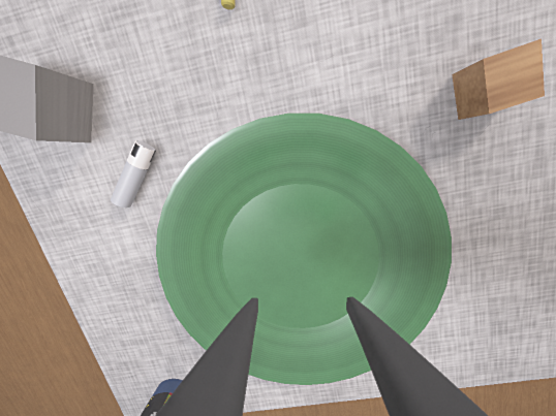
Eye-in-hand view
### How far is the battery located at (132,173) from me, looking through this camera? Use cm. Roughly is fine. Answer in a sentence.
Looking through the camera, the battery located at (132,173) is about 19 centimetres away.

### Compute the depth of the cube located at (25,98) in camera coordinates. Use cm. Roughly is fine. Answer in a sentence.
The z-distance from the camera to the cube located at (25,98) is 15 centimetres.

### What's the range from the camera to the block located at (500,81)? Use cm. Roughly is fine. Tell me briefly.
The depth of the block located at (500,81) is 14 centimetres.

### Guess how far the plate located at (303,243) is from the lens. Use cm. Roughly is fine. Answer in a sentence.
Measured from the camera, the plate located at (303,243) is 20 centimetres away.

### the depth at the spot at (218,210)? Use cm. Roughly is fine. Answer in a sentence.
The z-distance from the camera to the spot at (218,210) is 19 centimetres.

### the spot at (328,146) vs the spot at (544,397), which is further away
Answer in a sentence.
Between the spot at (328,146) and the spot at (544,397), the object deeper in the scene is the spot at (544,397).

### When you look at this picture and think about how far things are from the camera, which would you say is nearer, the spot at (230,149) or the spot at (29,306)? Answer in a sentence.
The spot at (230,149) and the spot at (29,306) differ in depth, and the closer of them is the spot at (230,149).

